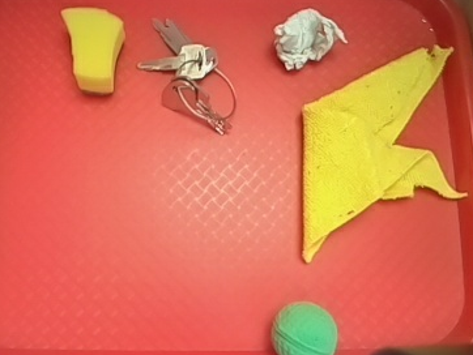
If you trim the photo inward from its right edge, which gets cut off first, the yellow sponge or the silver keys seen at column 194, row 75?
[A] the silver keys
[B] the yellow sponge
A
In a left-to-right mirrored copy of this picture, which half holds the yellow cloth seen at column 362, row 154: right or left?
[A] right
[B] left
B
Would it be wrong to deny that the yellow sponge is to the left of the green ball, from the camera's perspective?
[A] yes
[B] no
A
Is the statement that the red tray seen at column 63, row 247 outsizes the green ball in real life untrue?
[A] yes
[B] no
B
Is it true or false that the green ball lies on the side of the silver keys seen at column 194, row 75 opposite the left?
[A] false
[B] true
B
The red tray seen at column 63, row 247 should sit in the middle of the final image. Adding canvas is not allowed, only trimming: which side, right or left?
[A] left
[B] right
B
